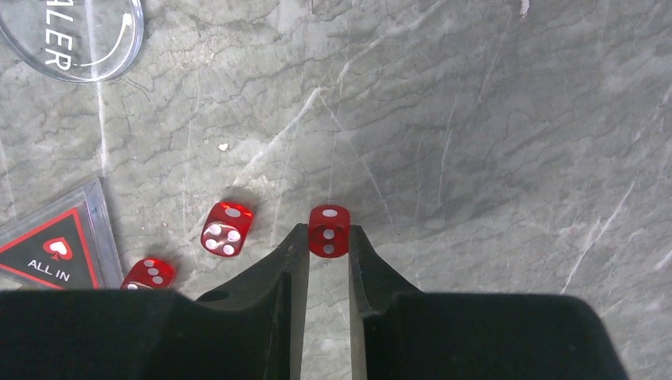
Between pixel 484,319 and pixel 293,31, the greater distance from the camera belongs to pixel 293,31.
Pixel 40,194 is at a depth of 149 millimetres.
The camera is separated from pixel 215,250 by 143 millimetres.
